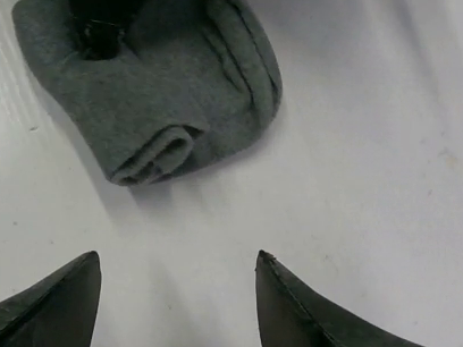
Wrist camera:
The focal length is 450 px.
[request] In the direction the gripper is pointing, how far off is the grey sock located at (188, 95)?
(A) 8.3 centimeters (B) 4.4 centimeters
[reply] (A)
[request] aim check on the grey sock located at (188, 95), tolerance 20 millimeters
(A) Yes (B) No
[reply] (A)
